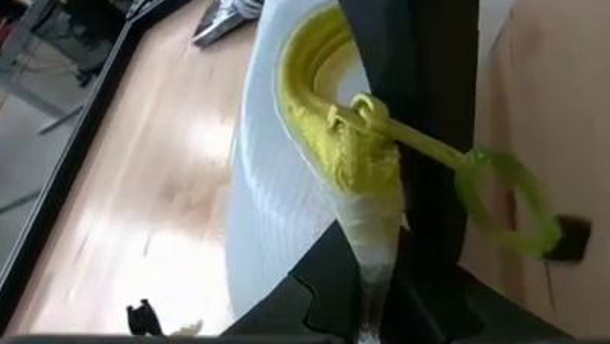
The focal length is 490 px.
1. Please compute the straight-line distance between the surface at [52, 329] and the surface at [193, 254].
6.9 inches
2. How far away from the viewer does the surface at [583, 76] sit?
8.9 inches
3. How far does the camera sit from the surface at [101, 0]?
140.8 inches
4. Distance of the surface at [346, 323] from the lens?
2.4 inches
5. Could you check which is nearer to the camera, the surface at [52, 329] or the surface at [193, 254]?
the surface at [193, 254]
6. Which is closer: the surface at [562, 92], the surface at [32, 52]?
the surface at [562, 92]
